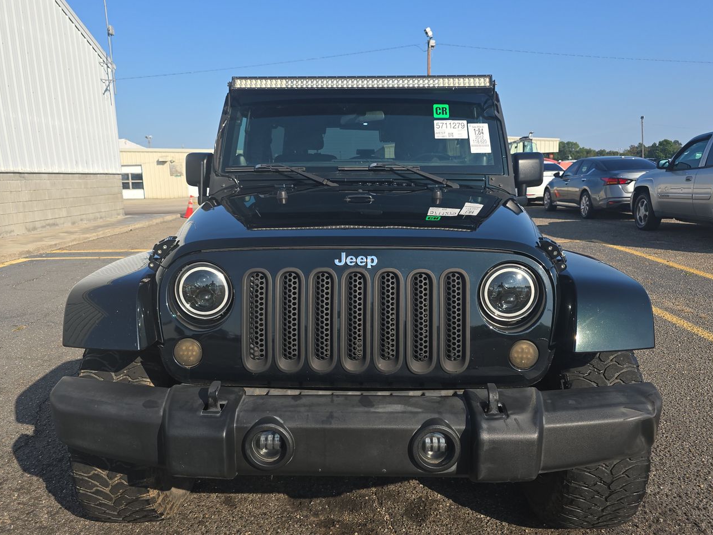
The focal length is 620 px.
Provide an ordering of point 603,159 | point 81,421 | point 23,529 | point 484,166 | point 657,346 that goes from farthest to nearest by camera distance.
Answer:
1. point 603,159
2. point 657,346
3. point 484,166
4. point 23,529
5. point 81,421

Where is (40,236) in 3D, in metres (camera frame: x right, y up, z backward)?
(-6.77, 0.66, -13.22)

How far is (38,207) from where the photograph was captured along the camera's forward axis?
14132 millimetres

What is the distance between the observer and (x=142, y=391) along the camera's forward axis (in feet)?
6.89

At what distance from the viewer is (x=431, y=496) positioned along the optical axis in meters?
2.77

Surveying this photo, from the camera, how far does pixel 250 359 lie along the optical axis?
7.16ft

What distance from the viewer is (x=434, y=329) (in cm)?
215

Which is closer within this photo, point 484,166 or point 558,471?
point 558,471

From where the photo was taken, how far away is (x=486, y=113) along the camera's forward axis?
3635mm

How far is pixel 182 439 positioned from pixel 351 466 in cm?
54

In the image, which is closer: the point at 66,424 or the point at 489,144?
the point at 66,424

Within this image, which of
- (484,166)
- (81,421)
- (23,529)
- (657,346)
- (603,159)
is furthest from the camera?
(603,159)

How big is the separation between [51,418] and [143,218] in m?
16.4

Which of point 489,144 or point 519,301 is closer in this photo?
point 519,301

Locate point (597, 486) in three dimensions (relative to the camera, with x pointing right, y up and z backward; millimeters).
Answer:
(899, -817, -2283)

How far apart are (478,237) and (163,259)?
3.88 feet

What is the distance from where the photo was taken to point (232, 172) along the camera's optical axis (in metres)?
3.47

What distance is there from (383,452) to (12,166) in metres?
13.7

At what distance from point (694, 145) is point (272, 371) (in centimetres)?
1002

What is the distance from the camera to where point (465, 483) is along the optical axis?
9.50ft

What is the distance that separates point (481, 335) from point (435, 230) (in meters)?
0.42

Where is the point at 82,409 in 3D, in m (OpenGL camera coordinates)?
(-0.93, -0.48, -2.08)

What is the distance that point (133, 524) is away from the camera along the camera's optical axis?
8.33ft
